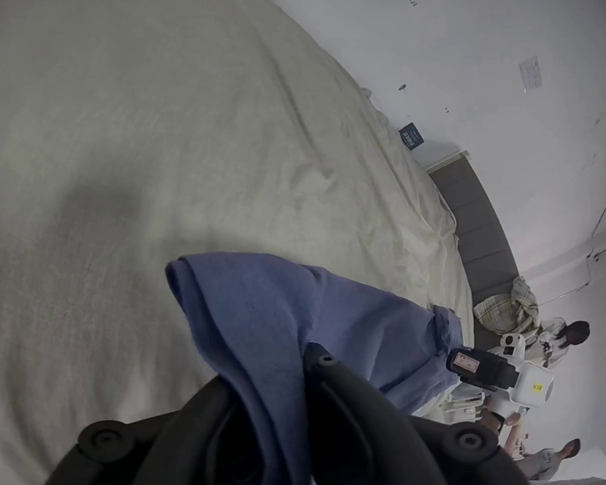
Question: Which is closer: the surface at [303, 391], the surface at [474, 163]? Answer in a sentence.
Answer: The closer one is the surface at [303, 391].

Question: Distance of the surface at [272, 416] from the lens? Answer in a sentence.
Answer: Its depth is about 2.6 in.

Question: Please compare the surface at [216, 114] and the surface at [280, 59] and say which is nearer to the camera. Tell me briefly.
Answer: The surface at [216, 114].

Question: Please estimate how far the surface at [166, 61] lies from the surface at [272, 416]. Tell me briefly.
Answer: Approximately 10.1 in.

Question: Between the surface at [177, 329] and the surface at [166, 61], what's closest to the camera? Answer in a sentence.
Answer: The surface at [177, 329] is closer to the camera.

Question: how far away is the surface at [280, 59] from the surface at [303, 391]
Tell me briefly.
Answer: About 17.0 in.

